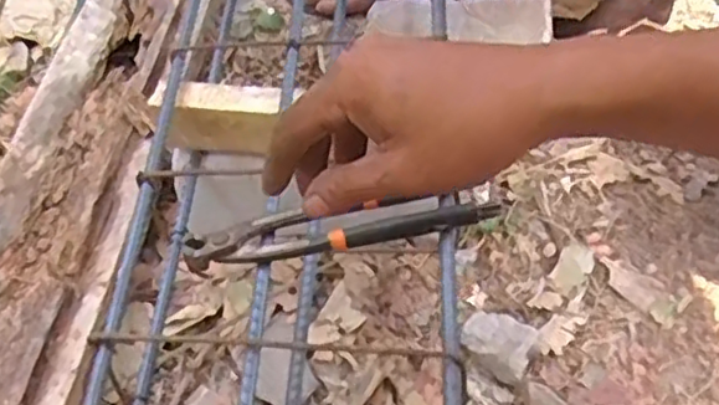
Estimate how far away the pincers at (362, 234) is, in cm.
53.2
